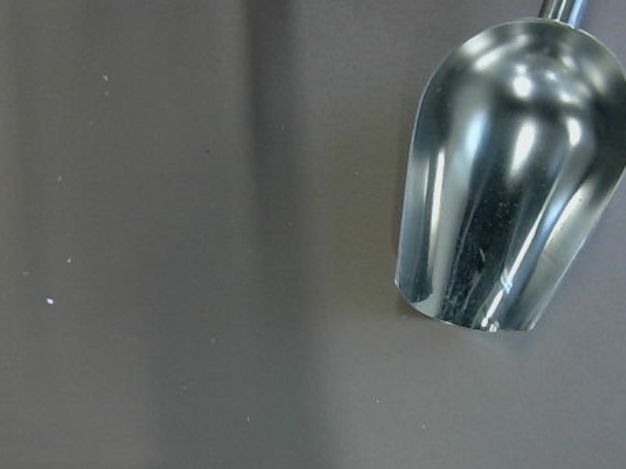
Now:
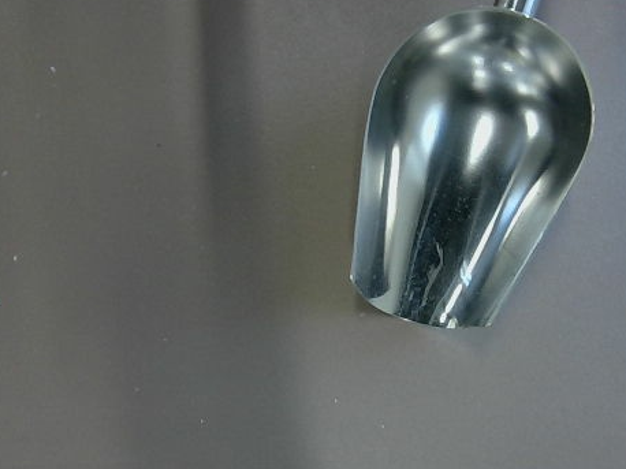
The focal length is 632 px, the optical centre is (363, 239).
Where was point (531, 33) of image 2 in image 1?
[574, 43]
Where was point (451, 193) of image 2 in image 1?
[492, 199]
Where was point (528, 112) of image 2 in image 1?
[570, 120]
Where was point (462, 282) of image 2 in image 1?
[503, 287]
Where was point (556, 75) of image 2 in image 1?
[599, 84]
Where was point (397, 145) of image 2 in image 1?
[441, 152]
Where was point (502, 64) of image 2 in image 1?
[545, 73]
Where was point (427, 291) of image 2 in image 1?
[468, 295]
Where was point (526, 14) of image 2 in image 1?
[571, 25]
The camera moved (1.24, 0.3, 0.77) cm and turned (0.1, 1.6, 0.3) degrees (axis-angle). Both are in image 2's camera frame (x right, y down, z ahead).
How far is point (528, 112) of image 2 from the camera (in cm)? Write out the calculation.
Match in image 1: (570, 120)
Lens distortion: small
Corrected for the turn = (570, 120) rotated by (-0.1, -1.6, -0.3) degrees = (550, 121)
Shift in x = 550 − 528 = 22 px
Pixels from centre = 550 − 363 = 187 px
Depth = (focal length × move right − pixels from centre × move ahead) / shift = (632 × 1.24 − 187 × 0.77) / 22 = (783.68 − 143.99) / 22 = 639.69 / 22 = 29.1 cm
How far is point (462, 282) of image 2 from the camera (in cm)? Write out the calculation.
Match in image 1: (503, 287)
Lens distortion: small
Corrected for the turn = (503, 287) rotated by (-0.1, -1.6, -0.3) degrees = (485, 287)
Shift in x = 485 − 462 = 23 px
Pixels from centre = 485 − 363 = 122 px
Depth = (focal length × move right − pixels from centre × move ahead) / shift = (632 × 1.24 − 122 × 0.77) / 23 = (783.68 − 93.94) / 23 = 689.74 / 23 = 30.0 cm
